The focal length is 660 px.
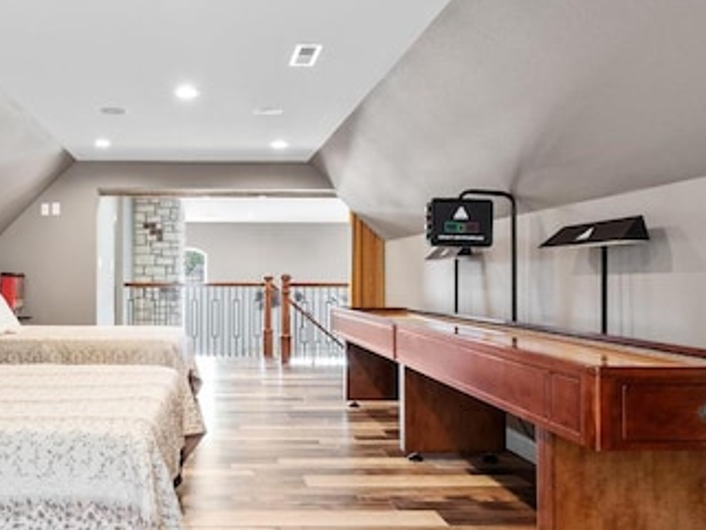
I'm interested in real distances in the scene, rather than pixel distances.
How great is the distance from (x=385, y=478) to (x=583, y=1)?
2.28 m

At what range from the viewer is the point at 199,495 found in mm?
2993

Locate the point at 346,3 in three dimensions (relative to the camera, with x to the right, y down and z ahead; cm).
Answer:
(-5, -117, 304)

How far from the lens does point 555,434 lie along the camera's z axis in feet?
7.63

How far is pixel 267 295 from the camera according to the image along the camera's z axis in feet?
26.7

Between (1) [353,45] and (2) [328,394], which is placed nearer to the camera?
(1) [353,45]

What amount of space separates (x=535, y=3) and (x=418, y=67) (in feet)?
3.60

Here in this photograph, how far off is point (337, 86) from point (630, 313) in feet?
7.12

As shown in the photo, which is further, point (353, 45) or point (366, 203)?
point (366, 203)

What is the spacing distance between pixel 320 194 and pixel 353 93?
2601 mm

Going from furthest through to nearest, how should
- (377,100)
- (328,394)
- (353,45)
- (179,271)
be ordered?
(179,271), (328,394), (377,100), (353,45)

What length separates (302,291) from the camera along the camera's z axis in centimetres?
1030

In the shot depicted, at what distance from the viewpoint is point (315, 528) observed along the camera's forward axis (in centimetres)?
270

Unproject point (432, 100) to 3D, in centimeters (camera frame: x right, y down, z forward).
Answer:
(42, -94, 399)

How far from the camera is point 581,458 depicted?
2361mm

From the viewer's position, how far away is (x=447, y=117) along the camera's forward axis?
404cm

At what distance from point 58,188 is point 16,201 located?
1.86ft

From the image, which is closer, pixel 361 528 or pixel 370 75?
pixel 361 528

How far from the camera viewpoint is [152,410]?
6.90 ft

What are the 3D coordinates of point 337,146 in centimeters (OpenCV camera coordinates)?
(-17, -103, 585)

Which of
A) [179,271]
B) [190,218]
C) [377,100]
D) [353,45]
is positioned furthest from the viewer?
[190,218]

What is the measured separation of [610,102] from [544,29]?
0.38 meters

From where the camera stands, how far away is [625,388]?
81.2 inches
